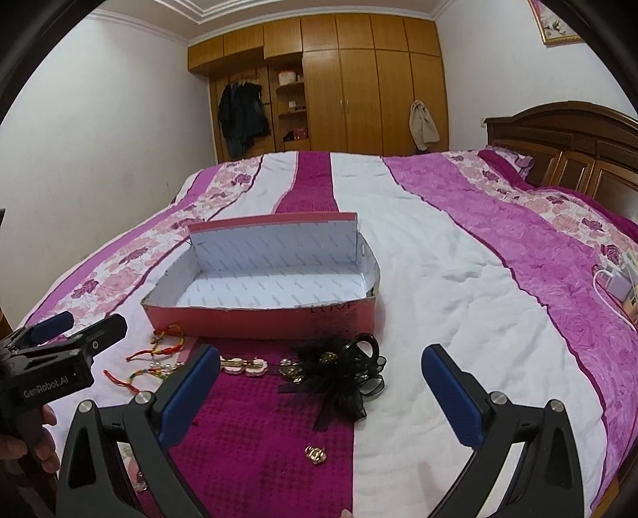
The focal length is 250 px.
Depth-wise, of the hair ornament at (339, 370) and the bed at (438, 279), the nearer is the hair ornament.
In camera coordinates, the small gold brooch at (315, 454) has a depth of 5.4 inches.
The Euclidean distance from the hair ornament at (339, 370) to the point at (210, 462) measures 4.9 inches.
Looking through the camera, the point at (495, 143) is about 49.4 inches away.
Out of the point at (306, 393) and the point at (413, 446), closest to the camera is the point at (413, 446).
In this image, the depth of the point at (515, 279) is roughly 11.7 inches.
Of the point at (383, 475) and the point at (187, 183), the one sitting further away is the point at (187, 183).
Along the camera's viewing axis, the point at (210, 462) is 5.1 inches out.
